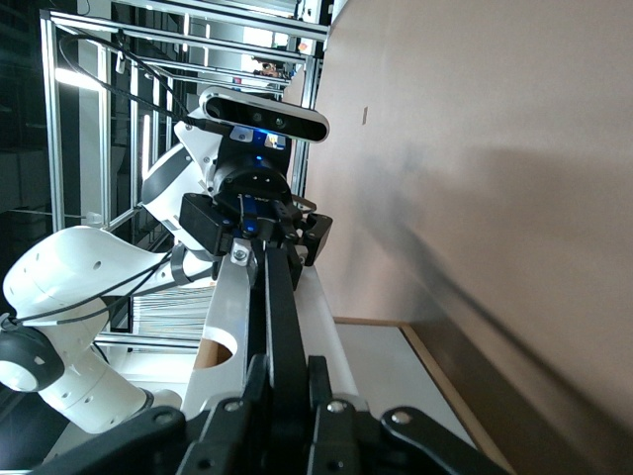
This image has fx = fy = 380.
Between pixel [383, 98] and pixel [469, 239], which is at greater depth? Reply in plain English. -> Pixel [383, 98] lies farther out.
Relative to pixel [301, 315], how far back does pixel [487, 93] sit? Reply in plain English. -> Roughly 7.9 cm farther from the camera.
Depth comparison between pixel [363, 64] and pixel [465, 91]: which is farther? Reply in plain English. -> My answer is pixel [363, 64].
Q: distance between pixel [383, 98] and pixel [516, 401]? Reply in plain English. -> The distance is about 45.0 cm.
